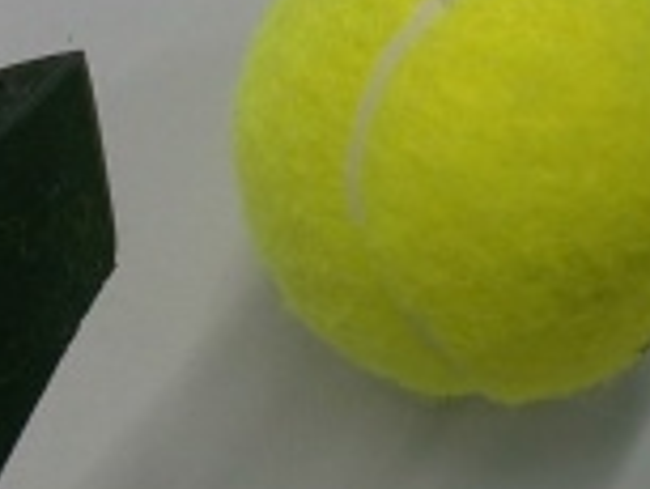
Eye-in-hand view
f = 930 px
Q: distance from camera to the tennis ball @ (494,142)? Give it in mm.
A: 89 millimetres
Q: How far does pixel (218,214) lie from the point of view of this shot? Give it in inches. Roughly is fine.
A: 6 inches
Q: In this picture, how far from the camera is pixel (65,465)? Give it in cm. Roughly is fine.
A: 14 centimetres
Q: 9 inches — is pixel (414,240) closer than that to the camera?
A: yes
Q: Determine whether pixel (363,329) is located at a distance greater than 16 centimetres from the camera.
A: no
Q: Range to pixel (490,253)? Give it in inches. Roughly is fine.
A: 4 inches
